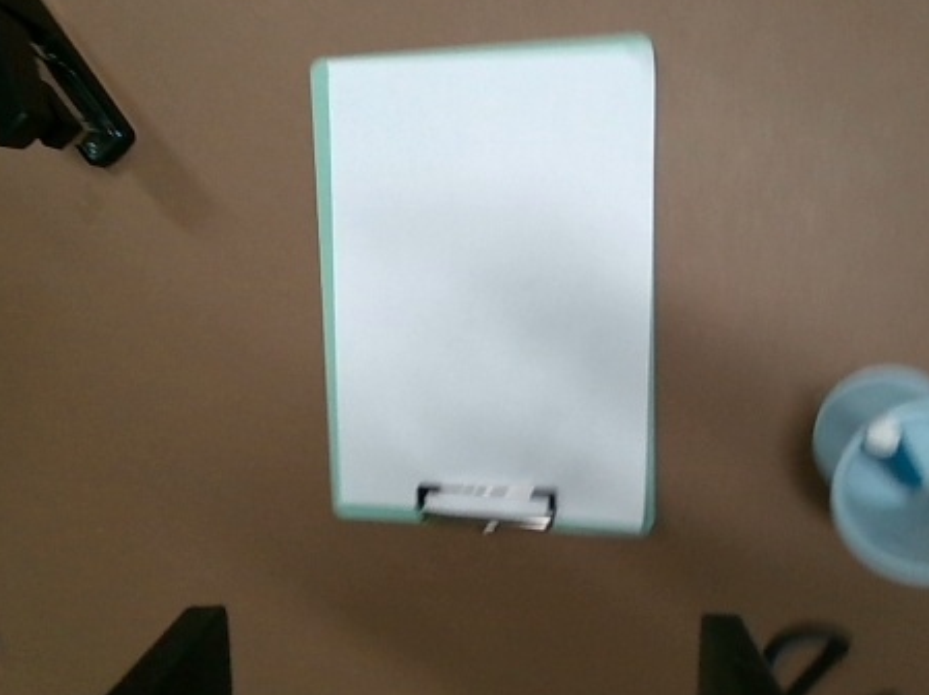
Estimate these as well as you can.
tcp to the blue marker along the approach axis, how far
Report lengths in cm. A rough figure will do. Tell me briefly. The axial distance from the jaws to the blue marker is 20 cm.
